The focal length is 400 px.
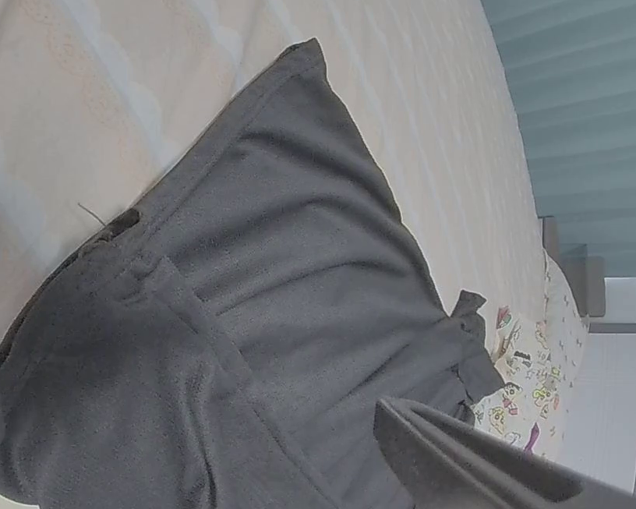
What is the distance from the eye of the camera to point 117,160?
16.2cm

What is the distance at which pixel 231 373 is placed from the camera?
207 mm

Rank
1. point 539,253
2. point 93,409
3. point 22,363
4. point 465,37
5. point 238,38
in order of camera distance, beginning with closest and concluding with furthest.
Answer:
point 22,363 < point 93,409 < point 238,38 < point 465,37 < point 539,253

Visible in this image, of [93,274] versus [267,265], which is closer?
[93,274]

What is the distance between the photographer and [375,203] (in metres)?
0.35

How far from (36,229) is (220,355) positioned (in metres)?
0.11

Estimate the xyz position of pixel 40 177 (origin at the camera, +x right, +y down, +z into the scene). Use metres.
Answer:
(-0.108, -0.030, 0.132)

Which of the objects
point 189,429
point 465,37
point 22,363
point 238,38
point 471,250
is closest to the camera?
point 22,363

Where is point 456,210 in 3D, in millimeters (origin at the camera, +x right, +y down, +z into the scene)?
(197, -58, 586)

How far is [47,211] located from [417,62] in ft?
1.62

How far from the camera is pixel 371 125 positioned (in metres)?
0.38

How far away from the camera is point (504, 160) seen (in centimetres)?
97.7

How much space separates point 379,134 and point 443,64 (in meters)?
0.31

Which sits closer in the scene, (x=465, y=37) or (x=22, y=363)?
(x=22, y=363)

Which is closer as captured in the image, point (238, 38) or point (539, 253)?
point (238, 38)

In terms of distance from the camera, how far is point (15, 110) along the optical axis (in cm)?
12.1

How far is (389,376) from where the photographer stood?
380 millimetres

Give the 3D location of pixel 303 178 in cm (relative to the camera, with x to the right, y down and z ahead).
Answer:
(-0.9, -5.0, 26.6)

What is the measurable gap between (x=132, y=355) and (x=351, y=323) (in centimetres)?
19.2

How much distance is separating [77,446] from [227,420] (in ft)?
0.27

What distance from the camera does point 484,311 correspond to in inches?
28.46

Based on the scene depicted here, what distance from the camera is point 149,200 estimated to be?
17.4cm

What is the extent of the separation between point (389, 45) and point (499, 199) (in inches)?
22.00
